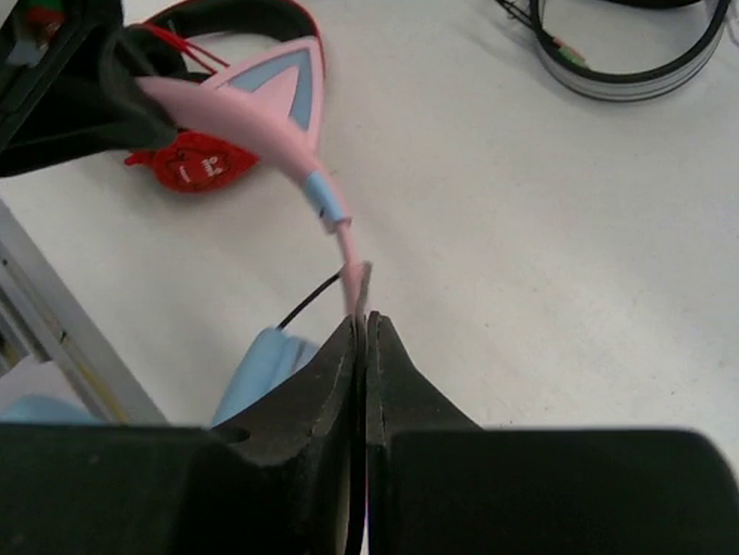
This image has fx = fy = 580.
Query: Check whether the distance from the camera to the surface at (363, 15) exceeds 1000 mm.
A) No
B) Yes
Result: A) No
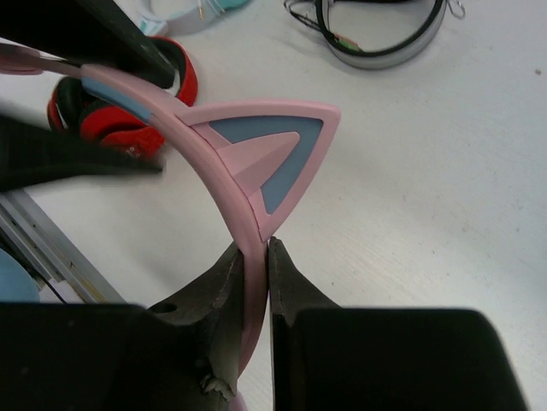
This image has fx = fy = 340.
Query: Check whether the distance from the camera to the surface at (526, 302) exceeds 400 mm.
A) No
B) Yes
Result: A) No
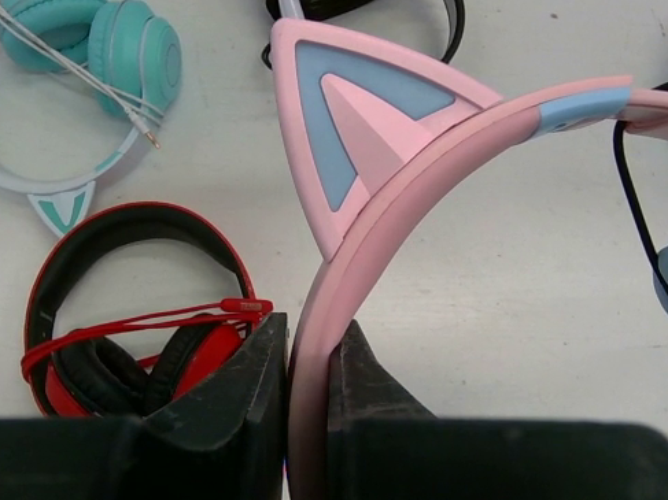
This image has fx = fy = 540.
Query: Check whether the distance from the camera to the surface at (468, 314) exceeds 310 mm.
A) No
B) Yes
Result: B) Yes
